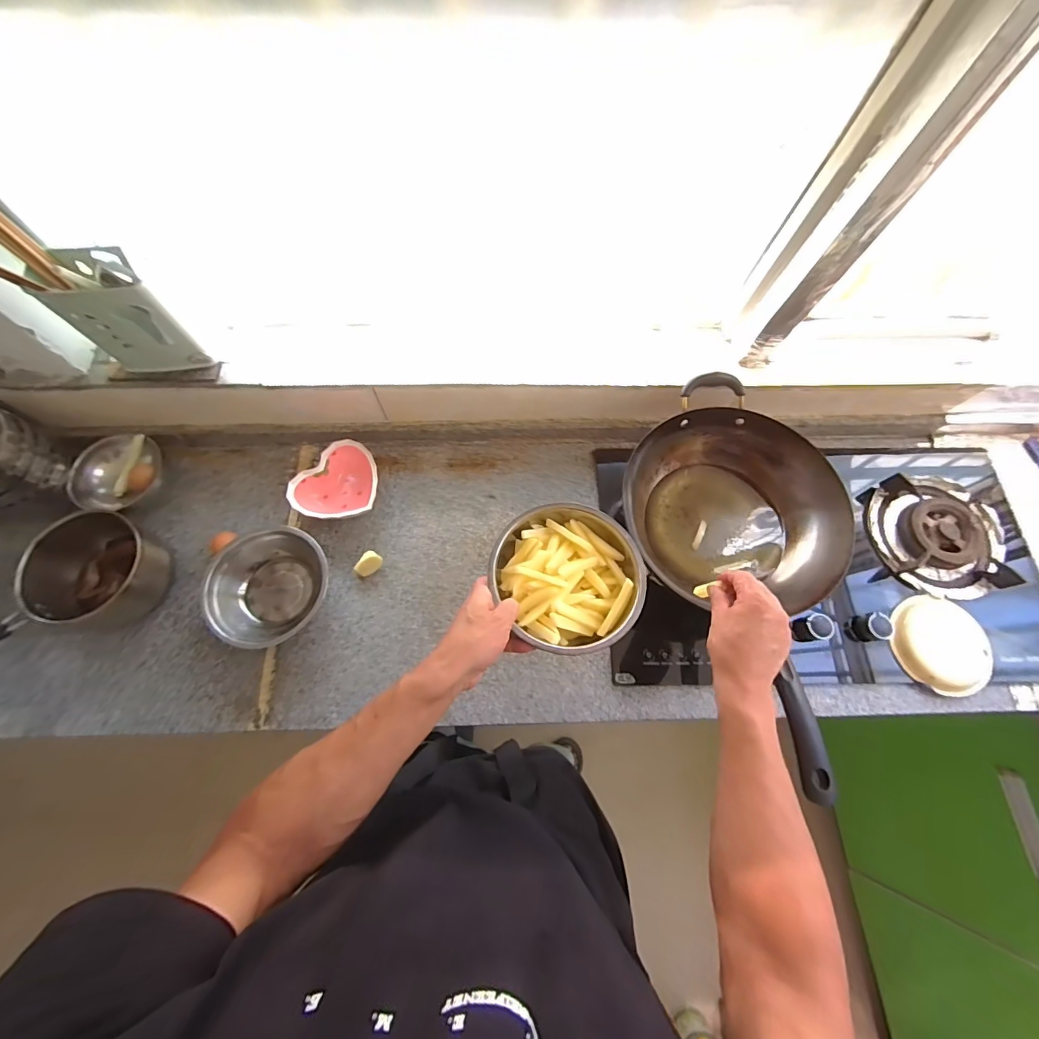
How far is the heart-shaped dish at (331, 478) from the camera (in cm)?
76.1
